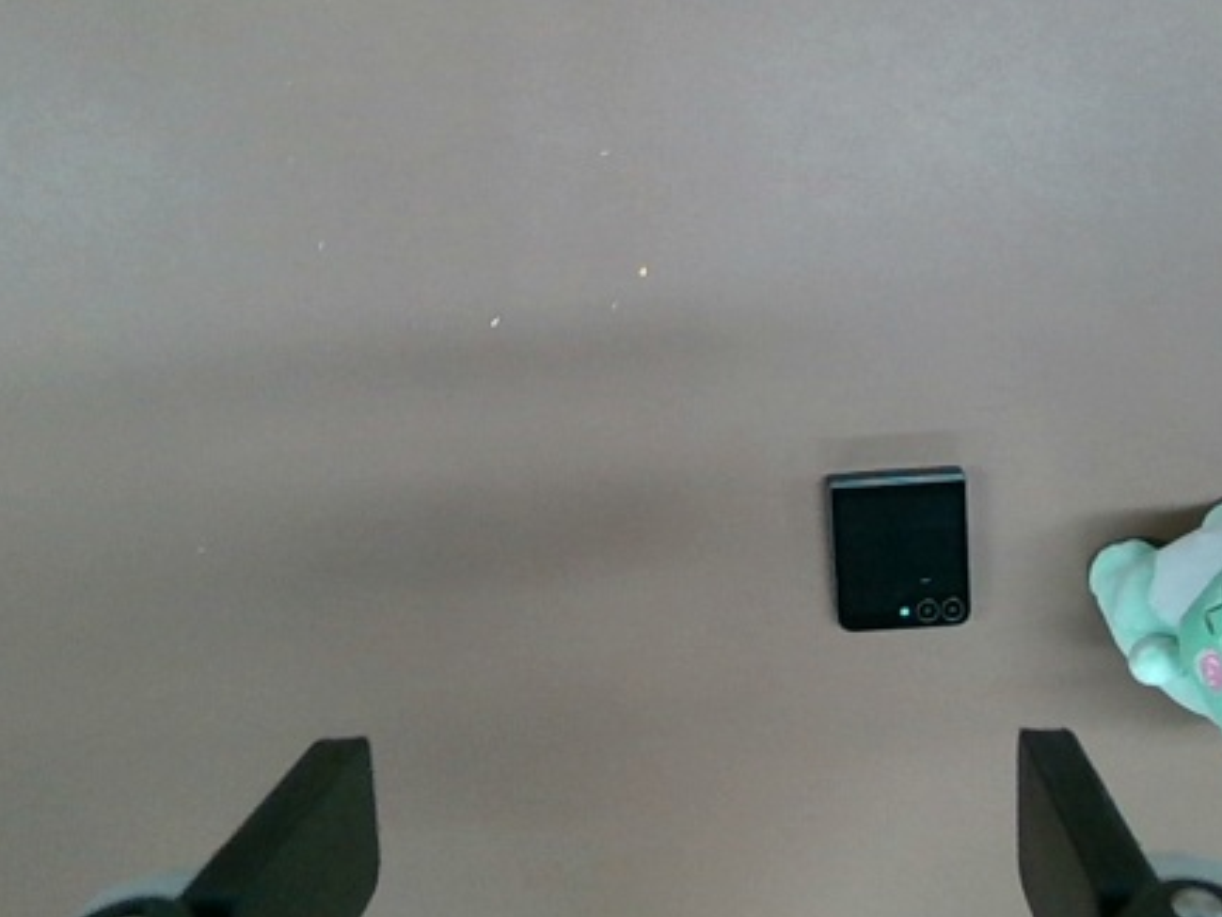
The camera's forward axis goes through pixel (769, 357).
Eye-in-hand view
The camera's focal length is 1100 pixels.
What is the camera-relative position of the phone, in inches, with the axes x right, y down, z forward?
(2.6, 3.3, 22.3)

